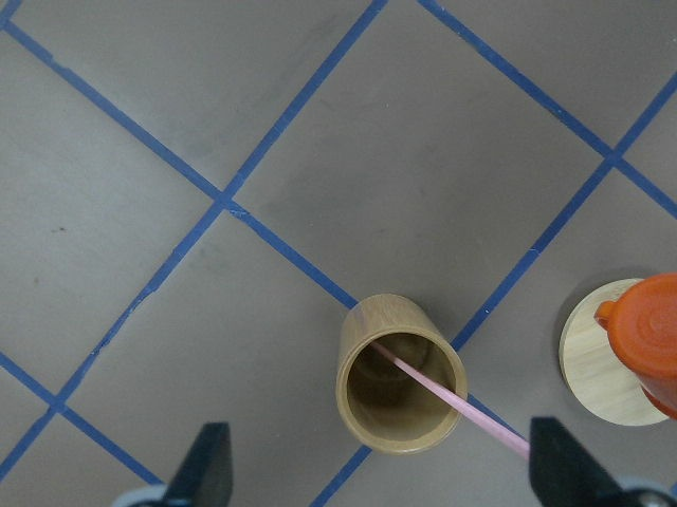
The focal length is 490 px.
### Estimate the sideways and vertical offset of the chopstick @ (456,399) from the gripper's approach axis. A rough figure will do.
Right 0.06 meters, down 0.04 meters.

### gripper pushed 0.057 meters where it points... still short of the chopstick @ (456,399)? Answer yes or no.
Yes.

